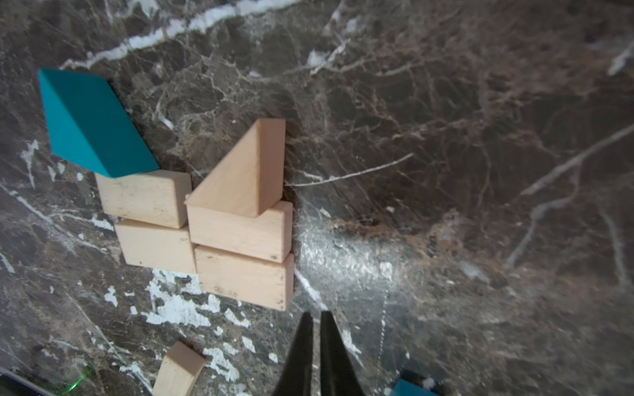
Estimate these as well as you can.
Input: how far do the fingers have to go forward to get to the tan triangle at pixel (247, 172)
Give it in millimeters.
Output: 27 mm
Input: For a straight-on approach to the tan triangle at pixel (247, 172), what lateral and vertical repositioning does the gripper need first? Give it in millimeters.
Output: Left 30 mm, then up 55 mm
